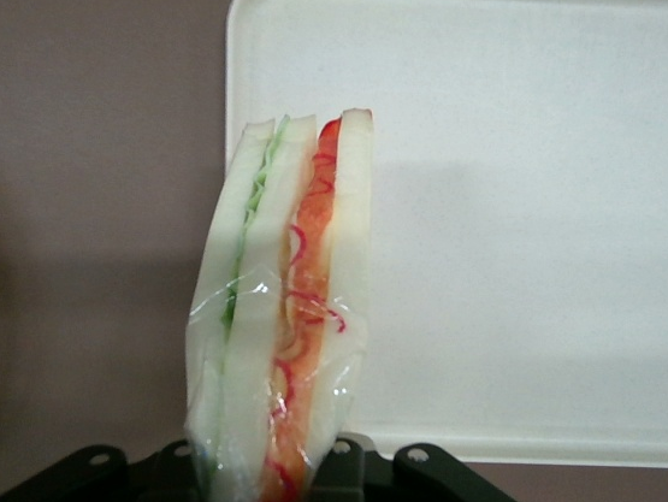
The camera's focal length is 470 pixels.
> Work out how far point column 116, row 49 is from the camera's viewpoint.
263 mm
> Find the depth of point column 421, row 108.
263 mm
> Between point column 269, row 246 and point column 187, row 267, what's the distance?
162 mm
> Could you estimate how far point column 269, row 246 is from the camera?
131 mm
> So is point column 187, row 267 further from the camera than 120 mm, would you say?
Yep
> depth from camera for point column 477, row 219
270 mm
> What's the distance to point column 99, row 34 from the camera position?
262 mm
